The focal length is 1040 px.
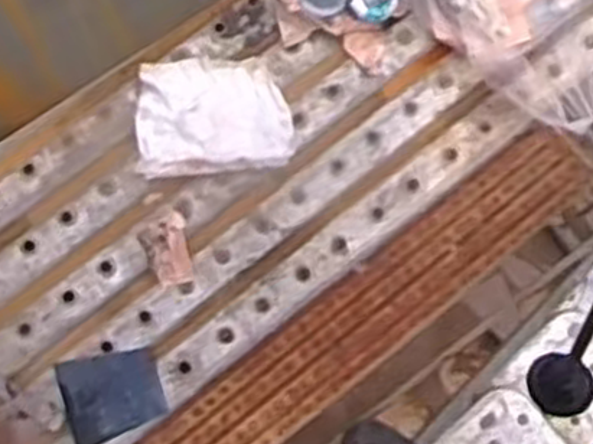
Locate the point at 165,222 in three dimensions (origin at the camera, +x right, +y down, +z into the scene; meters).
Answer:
(-0.137, 0.000, 1.075)

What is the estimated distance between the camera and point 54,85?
0.338 m

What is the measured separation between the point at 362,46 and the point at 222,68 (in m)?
0.153

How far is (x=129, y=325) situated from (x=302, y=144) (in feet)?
0.857

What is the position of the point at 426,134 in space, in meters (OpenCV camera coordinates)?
(0.137, -0.093, 1.098)

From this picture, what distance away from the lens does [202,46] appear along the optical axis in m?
1.121

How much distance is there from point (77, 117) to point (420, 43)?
0.379m

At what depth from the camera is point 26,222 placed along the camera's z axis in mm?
1079

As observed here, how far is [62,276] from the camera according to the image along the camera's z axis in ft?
3.467

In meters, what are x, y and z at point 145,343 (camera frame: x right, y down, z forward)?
(-0.154, 0.123, 1.057)

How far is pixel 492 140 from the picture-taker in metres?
1.112

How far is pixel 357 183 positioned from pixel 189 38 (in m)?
0.242

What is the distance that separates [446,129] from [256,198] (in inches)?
8.46

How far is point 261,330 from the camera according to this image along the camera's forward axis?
41.77 inches

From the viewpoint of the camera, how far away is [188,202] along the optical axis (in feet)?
3.566

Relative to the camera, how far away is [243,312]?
1061mm

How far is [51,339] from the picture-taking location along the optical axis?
1047mm

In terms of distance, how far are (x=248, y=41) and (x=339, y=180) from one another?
187 mm
